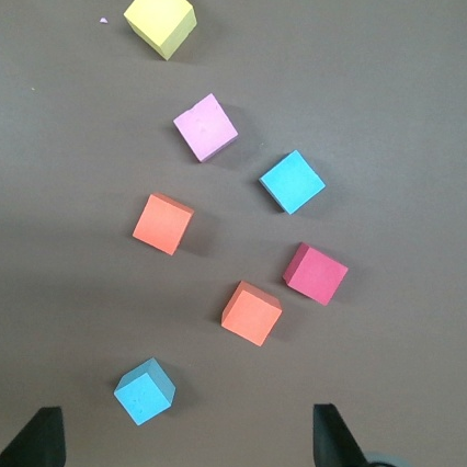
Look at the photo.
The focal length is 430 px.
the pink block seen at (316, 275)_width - 6.8 centimeters.
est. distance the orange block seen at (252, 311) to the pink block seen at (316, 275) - 9.7 centimeters.
